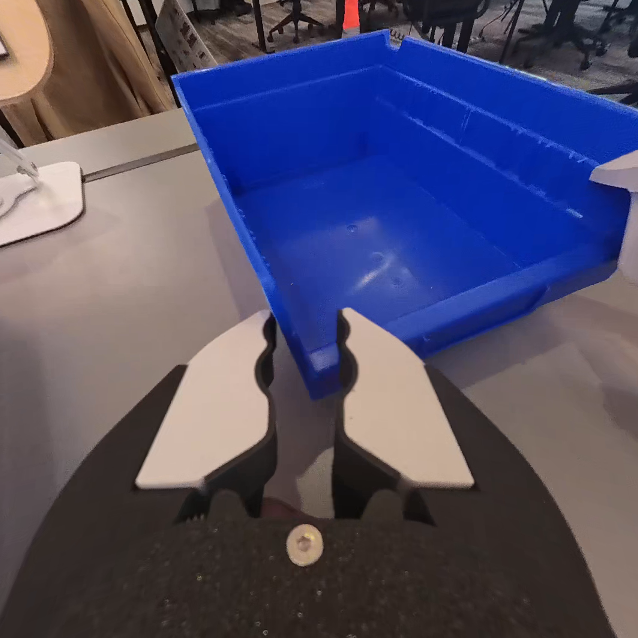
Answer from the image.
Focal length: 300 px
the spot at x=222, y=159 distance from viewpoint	310 millimeters
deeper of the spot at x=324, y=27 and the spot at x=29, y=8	The spot at x=324, y=27
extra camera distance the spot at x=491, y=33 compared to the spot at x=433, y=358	3101 millimeters
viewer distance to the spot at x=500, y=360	196 millimeters
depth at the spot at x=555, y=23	3043 millimeters
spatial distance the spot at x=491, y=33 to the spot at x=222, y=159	4429 millimeters
